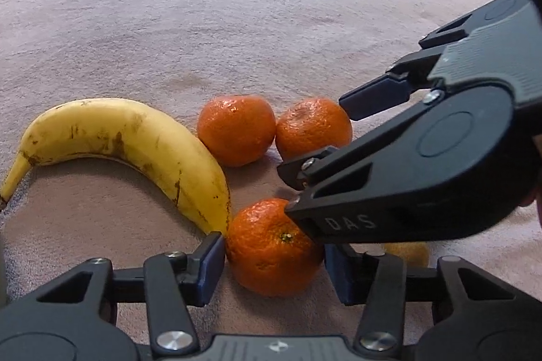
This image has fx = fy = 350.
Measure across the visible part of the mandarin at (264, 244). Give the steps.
True size ≈ 4.5 cm
Edges: (239, 212), (301, 291)
Size in the image = √((301 - 239)² + (291 - 212)²) = 100 px
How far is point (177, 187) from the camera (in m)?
0.175
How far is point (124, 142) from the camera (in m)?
0.185
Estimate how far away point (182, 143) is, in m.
0.185
